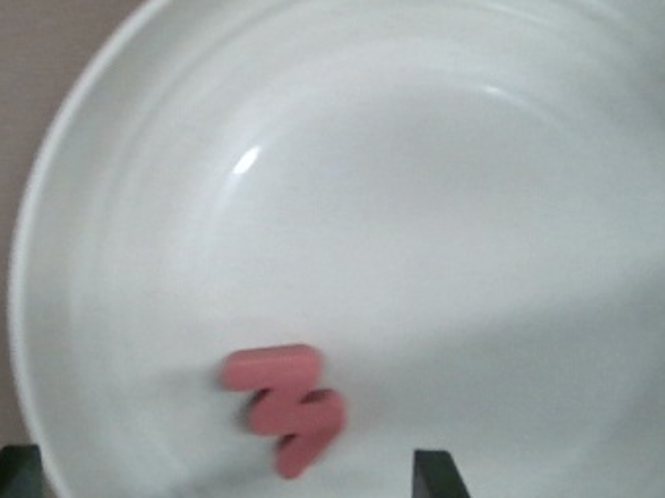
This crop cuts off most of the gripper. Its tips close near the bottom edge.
In this picture, the plate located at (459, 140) is left of the gripper or right? Answer: right
camera view, up or down, to get the fingers pointed at the plate Answer: up
How far ahead of the fingertips, along the approach axis, is the plate? Answer: 4 cm
